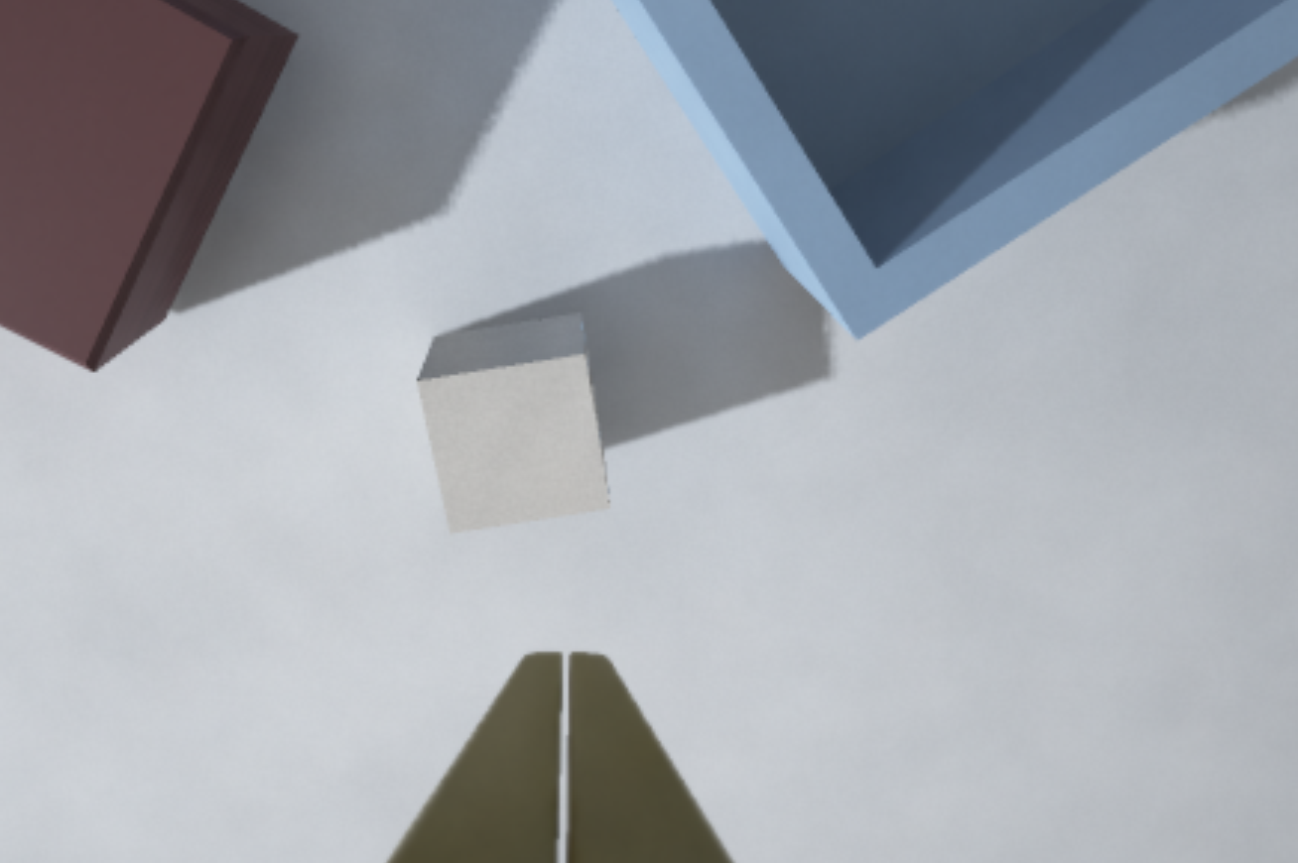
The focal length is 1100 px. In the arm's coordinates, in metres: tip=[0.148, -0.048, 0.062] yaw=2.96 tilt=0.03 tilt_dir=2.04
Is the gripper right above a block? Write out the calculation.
Block: pixel (513, 424)
Where the gripper would land: (562, 469)
Offset right in the picture ≈ -0.009 m
Offset up in the picture ≈ 0.008 m
Picture right, in the arm's axes = (cos(yaw), sin(yaw)) = (cos(2.96), sin(2.96)) = (-0.984, 0.181)
Picture up, in the arm's axes = (-sin(yaw), cos(yaw)) = (-0.181, -0.984)
Move = offset right * picture right + offset up * picture up = -0.009 * (-0.984, 0.181) + 0.008 * (-0.181, -0.984) = (0.007, -0.010) m
Target = tip + move = (0.148, -0.048) + (0.007, -0.010) = (0.155, -0.058) m
Length of the move = sqrt(0.007^2 + (-0.010)^2) = 0.012 m
Lined up (within 0.02 m)? 0.012 < 0.02, so yes
